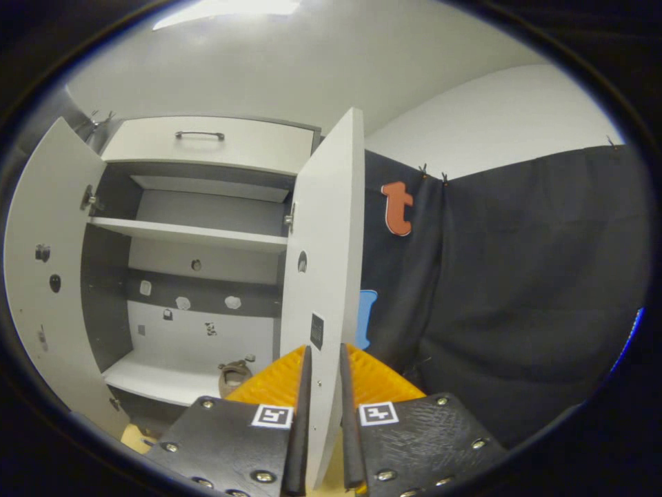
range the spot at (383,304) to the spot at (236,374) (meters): 0.61
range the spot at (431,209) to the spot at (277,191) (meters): 0.81
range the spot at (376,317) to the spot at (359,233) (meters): 0.72
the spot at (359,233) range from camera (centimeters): 20
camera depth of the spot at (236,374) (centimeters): 55
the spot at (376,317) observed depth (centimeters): 82
